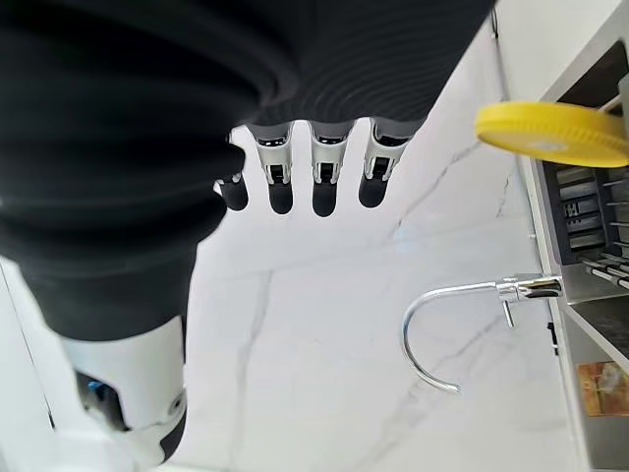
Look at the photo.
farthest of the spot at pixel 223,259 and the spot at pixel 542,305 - the spot at pixel 223,259
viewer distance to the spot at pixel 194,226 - 62 millimeters
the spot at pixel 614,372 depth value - 601 millimeters
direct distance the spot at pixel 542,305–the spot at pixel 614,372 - 171 millimeters
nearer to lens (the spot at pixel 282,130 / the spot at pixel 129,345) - the spot at pixel 129,345
